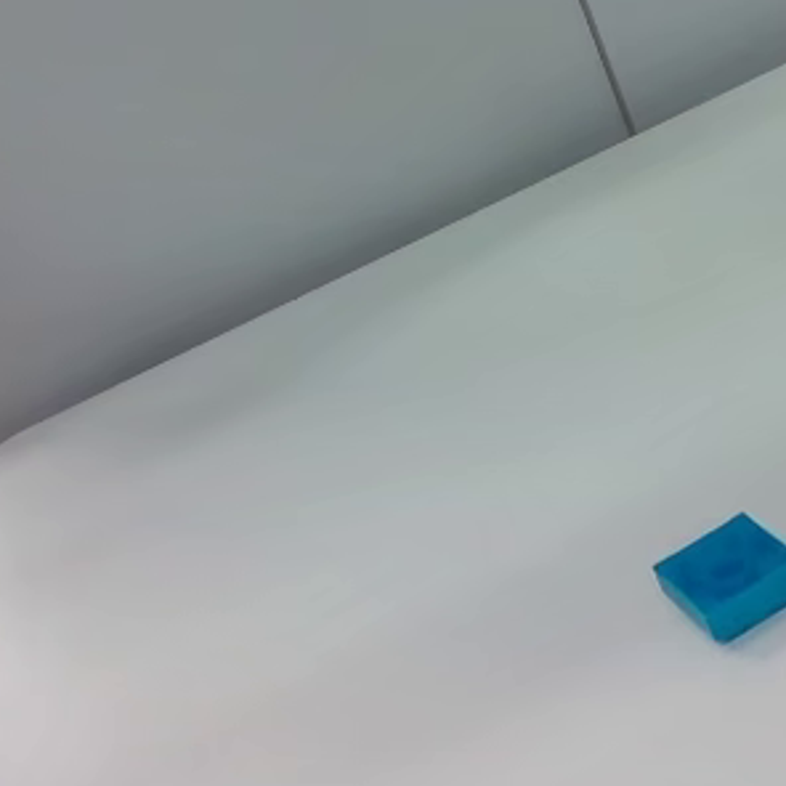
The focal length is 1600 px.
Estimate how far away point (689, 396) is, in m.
0.567
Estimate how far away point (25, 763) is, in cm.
51.9
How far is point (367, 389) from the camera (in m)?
0.673
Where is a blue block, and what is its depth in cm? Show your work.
Pixel: (728, 577)
Edge pixels: (684, 608), (783, 547)
Size in pixels = √((783 - 684)² + (608 - 547)²) = 116 px
Physical size ≈ 3.3 cm
Distance from the camera = focal length · physical size / size in pixels = 1600 · 3.3 / 116 = 45.5 cm
